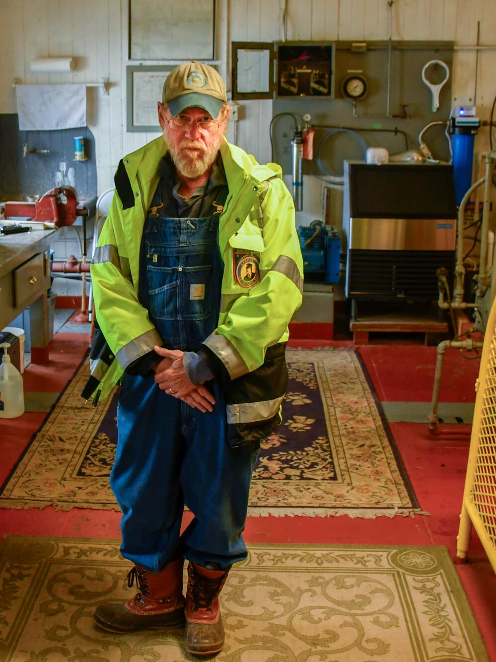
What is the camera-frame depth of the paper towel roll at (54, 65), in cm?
625.8
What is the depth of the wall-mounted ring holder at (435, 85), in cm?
611.3
